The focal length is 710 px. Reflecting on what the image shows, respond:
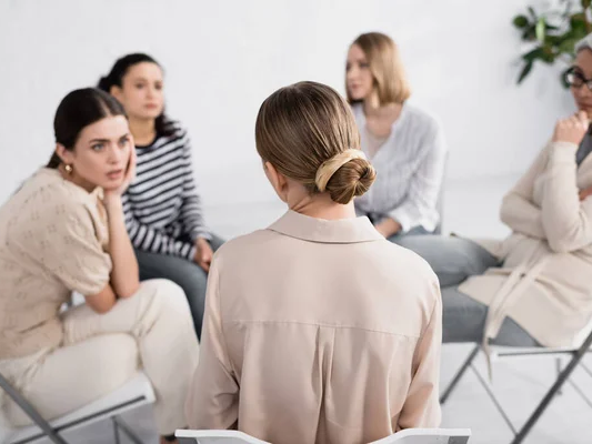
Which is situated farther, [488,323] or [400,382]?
[488,323]

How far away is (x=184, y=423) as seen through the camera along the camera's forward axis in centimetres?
211

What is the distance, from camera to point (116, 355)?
1997mm

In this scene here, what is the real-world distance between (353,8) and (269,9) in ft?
2.04

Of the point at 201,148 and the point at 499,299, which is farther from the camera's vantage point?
the point at 201,148

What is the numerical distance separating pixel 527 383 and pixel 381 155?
42.4 inches

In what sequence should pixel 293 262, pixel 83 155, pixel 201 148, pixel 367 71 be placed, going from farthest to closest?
pixel 201 148, pixel 367 71, pixel 83 155, pixel 293 262

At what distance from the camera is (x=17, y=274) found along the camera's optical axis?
194cm

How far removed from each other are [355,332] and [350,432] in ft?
0.78

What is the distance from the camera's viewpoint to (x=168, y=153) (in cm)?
279

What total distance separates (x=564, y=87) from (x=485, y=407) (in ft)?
12.1

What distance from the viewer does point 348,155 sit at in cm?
123

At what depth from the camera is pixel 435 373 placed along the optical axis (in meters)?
1.37

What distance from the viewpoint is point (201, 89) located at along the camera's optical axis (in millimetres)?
5006

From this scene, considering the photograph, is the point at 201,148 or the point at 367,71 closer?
the point at 367,71

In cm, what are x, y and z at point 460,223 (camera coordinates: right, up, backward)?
(108, -1, -471)

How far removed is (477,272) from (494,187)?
131 inches

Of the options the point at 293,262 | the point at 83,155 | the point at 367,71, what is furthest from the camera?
the point at 367,71

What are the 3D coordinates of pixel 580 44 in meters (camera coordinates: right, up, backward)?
(0.89, 0.55, -2.23)

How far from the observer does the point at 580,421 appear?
2600 mm

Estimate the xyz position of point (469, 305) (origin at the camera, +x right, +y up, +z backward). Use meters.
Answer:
(0.52, -0.25, -2.15)

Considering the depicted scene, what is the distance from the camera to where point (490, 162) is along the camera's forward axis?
584 cm

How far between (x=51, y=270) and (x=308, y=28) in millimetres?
3556
